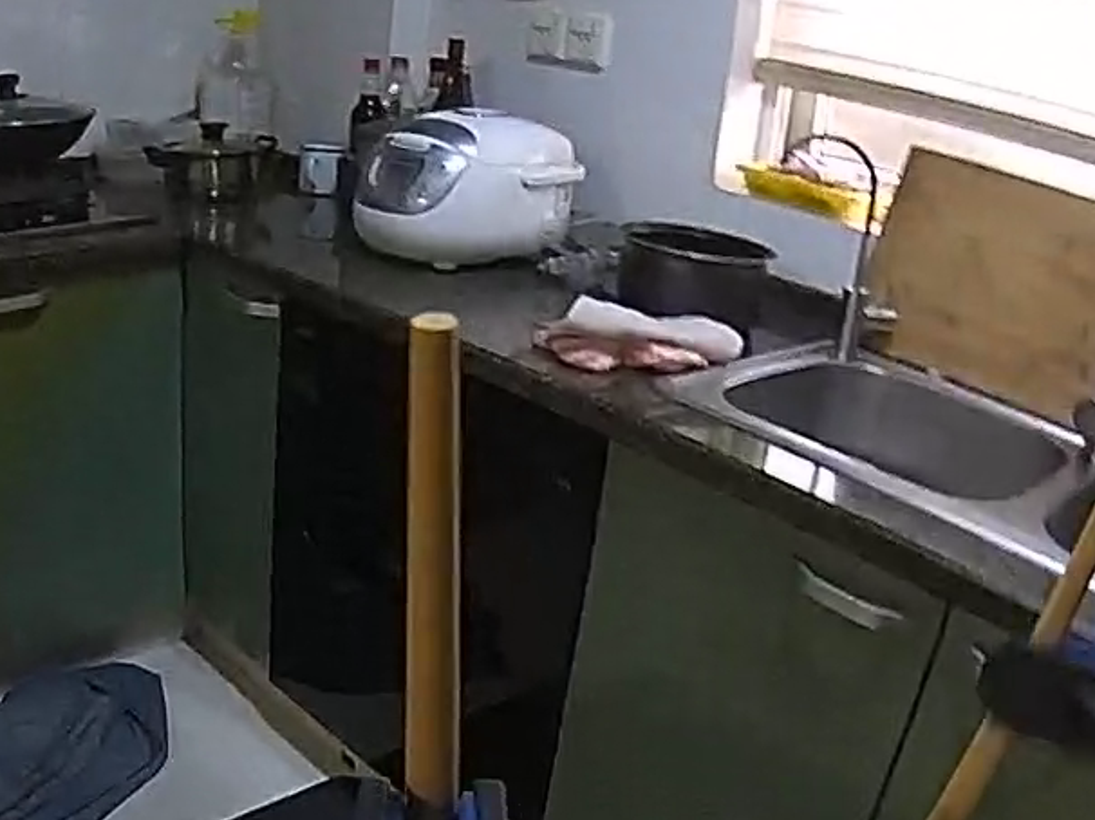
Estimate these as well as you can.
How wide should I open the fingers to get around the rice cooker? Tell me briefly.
Close to 0.30m.
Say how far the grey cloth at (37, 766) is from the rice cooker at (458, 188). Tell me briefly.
Just about 1.12m.
